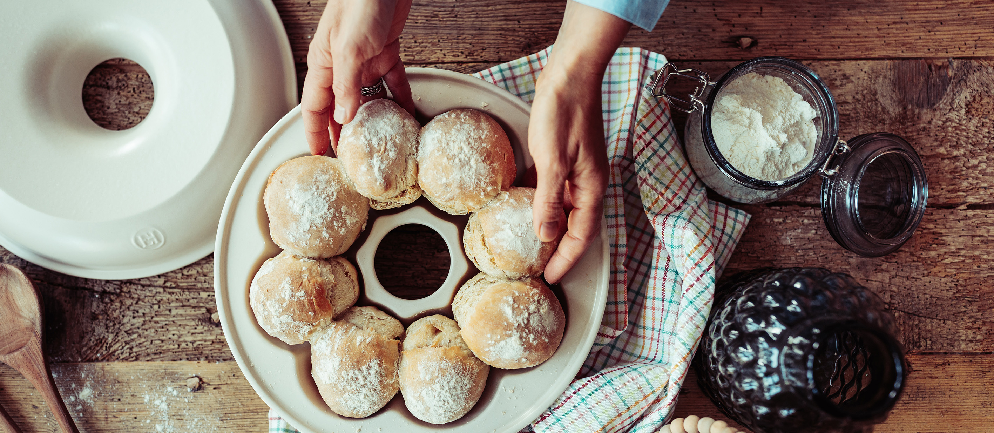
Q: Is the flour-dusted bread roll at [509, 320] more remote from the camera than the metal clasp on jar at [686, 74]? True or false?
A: False
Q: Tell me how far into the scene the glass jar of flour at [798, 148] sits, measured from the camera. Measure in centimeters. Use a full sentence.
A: The glass jar of flour at [798, 148] has a depth from the camera of 43.4 cm.
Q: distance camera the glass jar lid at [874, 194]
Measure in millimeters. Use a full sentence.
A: The glass jar lid at [874, 194] appears at a camera distance of 472 mm.
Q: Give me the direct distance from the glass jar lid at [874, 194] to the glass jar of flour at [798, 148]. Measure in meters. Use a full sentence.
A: The glass jar lid at [874, 194] and the glass jar of flour at [798, 148] sit about 0.093 m from each other.
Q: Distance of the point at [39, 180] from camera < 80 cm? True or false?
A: True
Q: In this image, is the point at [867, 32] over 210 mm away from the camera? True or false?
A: True
